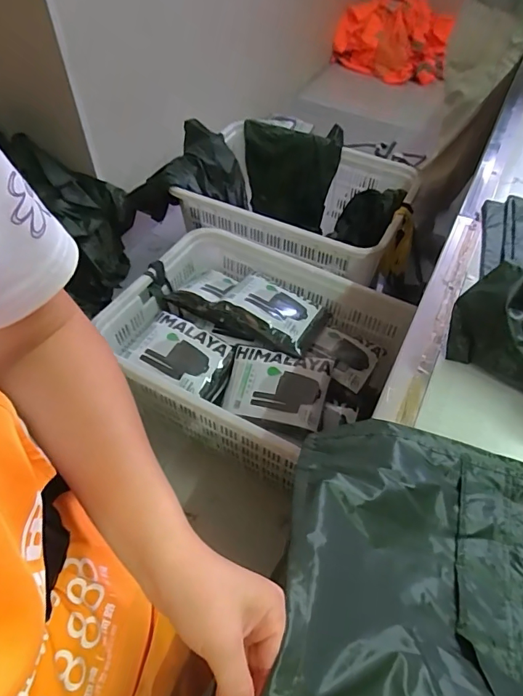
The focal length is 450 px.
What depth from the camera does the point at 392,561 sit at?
1.338ft

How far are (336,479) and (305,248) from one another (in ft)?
3.822

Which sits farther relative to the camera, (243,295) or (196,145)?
(196,145)

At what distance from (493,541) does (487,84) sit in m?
1.590

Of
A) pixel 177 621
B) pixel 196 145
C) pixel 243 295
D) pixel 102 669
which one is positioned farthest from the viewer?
pixel 196 145

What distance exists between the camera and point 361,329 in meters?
1.371

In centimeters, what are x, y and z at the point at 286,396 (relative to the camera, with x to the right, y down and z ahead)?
(6.6, 12.7, 116.3)

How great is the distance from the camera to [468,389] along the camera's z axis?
0.594m

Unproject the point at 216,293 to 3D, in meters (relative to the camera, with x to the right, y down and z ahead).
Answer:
(-0.132, -0.159, 1.368)

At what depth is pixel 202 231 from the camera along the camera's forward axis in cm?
141.2

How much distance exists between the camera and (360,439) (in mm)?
507

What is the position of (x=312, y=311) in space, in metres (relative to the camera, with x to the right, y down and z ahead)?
(0.151, -0.106, 1.319)

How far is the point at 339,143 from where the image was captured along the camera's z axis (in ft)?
5.887

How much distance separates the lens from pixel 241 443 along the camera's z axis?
3.819ft

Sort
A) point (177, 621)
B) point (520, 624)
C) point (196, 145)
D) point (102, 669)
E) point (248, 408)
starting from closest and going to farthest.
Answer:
point (177, 621) < point (102, 669) < point (520, 624) < point (248, 408) < point (196, 145)

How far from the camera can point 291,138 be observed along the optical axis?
179.2cm

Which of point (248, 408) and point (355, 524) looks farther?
point (248, 408)

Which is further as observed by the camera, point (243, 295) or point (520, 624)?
point (243, 295)

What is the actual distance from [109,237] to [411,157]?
1823 mm

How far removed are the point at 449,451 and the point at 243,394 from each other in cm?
74.4

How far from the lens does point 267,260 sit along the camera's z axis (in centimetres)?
138.4

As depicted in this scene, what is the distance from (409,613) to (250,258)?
115.0 cm

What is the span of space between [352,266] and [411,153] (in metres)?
1.573
